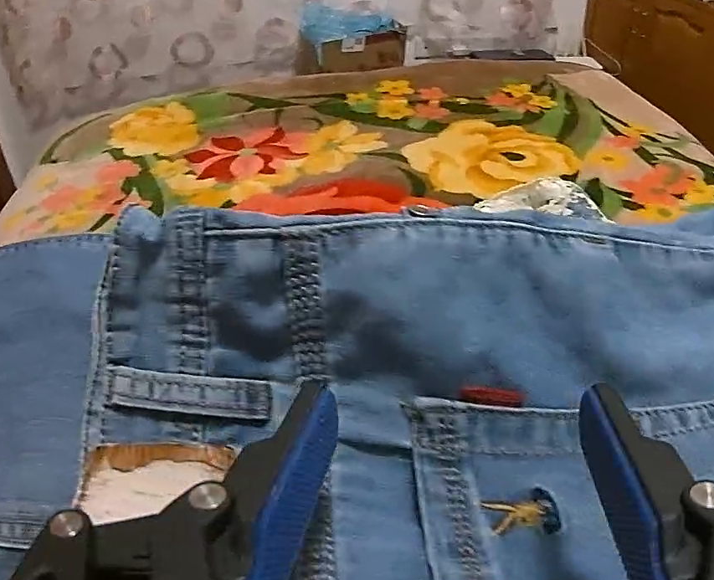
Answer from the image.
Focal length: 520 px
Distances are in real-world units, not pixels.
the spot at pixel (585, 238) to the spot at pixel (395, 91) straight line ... 102.5 cm
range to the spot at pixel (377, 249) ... 16.6 cm
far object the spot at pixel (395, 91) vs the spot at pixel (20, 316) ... the spot at pixel (395, 91)
